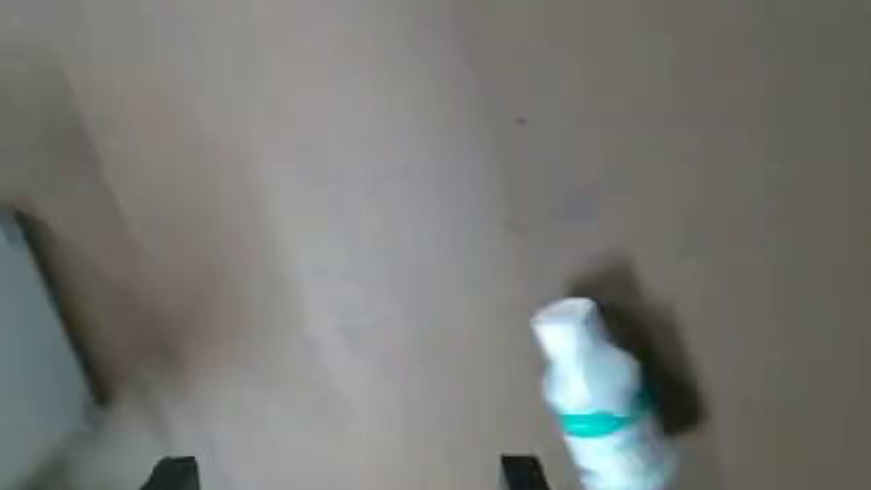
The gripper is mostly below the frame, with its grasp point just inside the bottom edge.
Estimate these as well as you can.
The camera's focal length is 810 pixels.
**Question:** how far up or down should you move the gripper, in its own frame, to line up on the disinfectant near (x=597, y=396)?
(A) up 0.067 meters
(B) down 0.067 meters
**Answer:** B

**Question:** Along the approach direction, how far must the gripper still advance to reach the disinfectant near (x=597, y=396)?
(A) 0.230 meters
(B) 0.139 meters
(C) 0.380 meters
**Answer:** A

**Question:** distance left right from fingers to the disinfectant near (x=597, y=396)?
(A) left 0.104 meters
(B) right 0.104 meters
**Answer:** B

